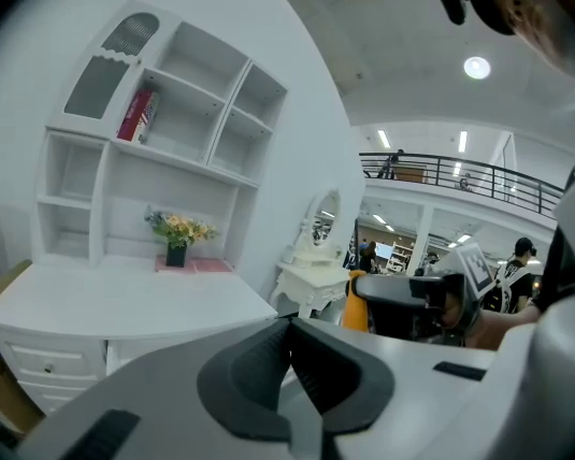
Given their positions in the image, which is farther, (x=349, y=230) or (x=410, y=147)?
(x=410, y=147)

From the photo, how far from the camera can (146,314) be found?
366 mm

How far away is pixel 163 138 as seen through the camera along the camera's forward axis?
0.680 m

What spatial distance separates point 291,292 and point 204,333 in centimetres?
93.0

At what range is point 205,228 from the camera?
683 mm

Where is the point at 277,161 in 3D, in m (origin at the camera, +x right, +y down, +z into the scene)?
(-0.074, -0.523, 1.199)

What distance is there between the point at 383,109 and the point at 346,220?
400.8cm

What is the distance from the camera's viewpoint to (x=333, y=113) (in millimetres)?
1536

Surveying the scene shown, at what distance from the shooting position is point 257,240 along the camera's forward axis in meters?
1.232

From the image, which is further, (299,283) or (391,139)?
(391,139)

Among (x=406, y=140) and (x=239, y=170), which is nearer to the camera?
(x=239, y=170)

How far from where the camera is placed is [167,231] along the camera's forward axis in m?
0.706

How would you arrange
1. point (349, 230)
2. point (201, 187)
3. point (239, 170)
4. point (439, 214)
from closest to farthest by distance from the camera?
point (201, 187), point (239, 170), point (349, 230), point (439, 214)

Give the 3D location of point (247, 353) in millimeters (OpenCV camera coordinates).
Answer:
(-19, 58, 63)

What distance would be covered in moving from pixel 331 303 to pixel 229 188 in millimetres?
2434

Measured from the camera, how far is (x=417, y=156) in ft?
11.375

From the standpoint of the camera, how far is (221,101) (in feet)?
2.057

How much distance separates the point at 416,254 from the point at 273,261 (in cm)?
352.6

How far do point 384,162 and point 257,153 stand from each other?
15.449 ft

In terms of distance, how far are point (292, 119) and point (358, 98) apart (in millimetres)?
4474

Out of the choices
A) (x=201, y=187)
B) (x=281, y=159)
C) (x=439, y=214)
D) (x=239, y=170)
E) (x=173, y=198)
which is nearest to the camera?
(x=173, y=198)

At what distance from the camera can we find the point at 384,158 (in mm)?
4254

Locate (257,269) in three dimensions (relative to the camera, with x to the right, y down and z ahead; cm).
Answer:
(-24.9, 32.2, 129.6)
